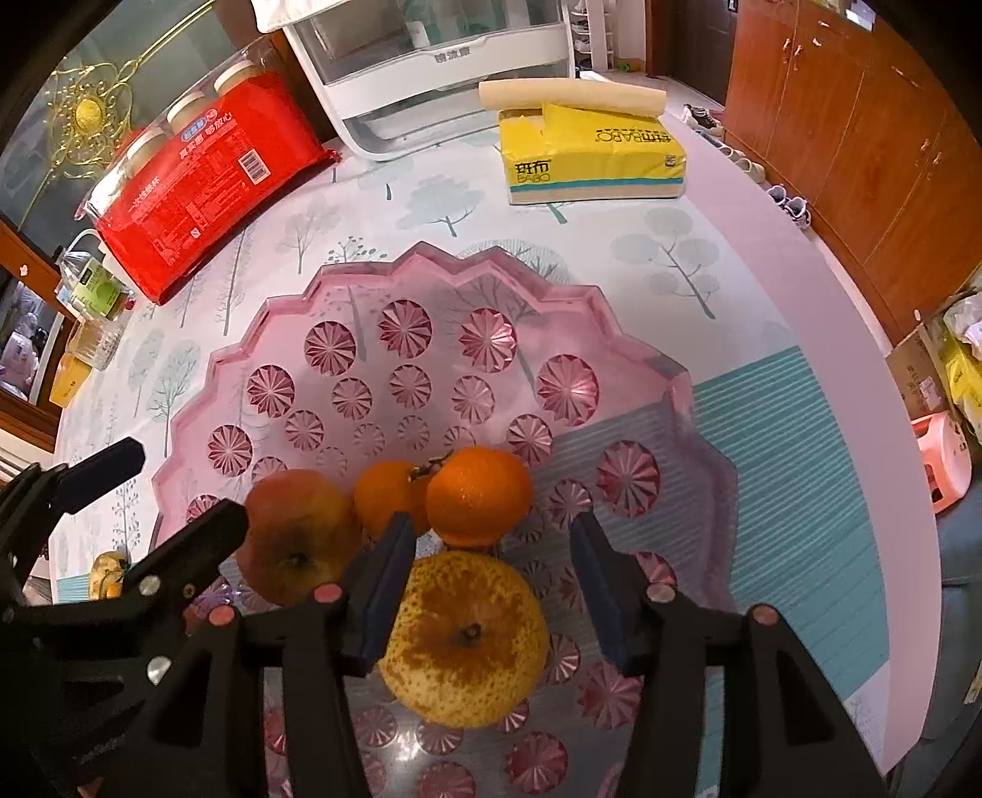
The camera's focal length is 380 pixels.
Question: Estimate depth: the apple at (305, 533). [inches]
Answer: approx. 5 in

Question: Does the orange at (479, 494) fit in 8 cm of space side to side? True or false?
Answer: true

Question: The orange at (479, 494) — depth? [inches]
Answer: approx. 5 in

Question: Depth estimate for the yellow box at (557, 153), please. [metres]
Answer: approx. 0.20 m

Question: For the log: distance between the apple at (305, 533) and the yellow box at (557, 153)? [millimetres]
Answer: approx. 265 mm

